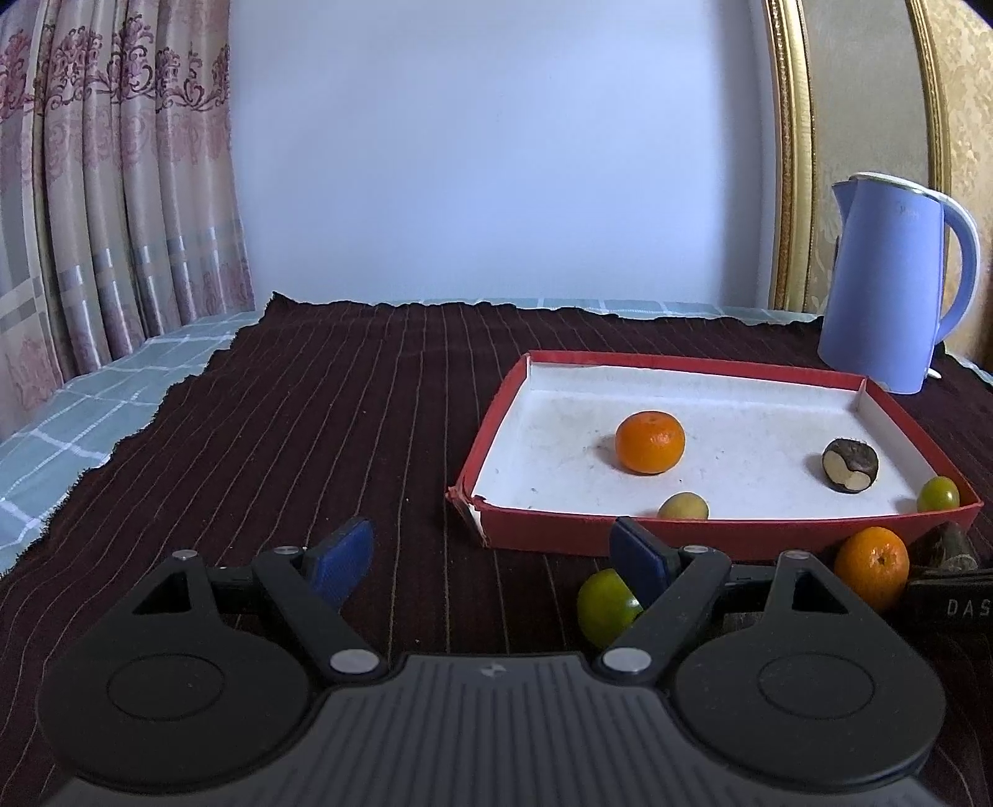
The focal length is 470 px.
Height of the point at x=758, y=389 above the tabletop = 0.6 in
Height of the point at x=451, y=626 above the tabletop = 0.0 in
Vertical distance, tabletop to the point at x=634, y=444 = 0.9 in
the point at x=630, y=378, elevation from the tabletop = 0.7 in
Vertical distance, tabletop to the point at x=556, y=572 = 0.0 in
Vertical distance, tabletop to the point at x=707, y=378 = 0.9 in
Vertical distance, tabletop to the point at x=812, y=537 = 0.9 in
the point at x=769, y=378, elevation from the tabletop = 1.1 in
